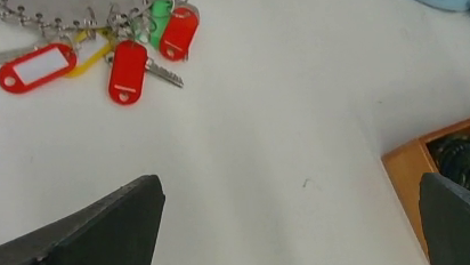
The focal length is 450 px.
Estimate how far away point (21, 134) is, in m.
0.269
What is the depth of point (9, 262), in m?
0.080
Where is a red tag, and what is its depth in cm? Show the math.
Pixel: (130, 55)
Edge pixels: (122, 104), (133, 41)
Span in pixels = √((133 − 122)² + (104 − 41)²) = 64 px
Actual span ≈ 4.7 cm
Distance = focal length × actual span / span in pixels = 450 × 4.7 / 64 = 33.0 cm
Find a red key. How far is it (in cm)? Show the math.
Pixel: (183, 24)
Edge pixels: (166, 28), (192, 37)
Span in pixels = √((192 − 166)² + (37 − 28)²) = 28 px
Actual span ≈ 2.0 cm
Distance = focal length × actual span / span in pixels = 450 × 2.0 / 28 = 32.1 cm
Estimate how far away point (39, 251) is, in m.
0.086
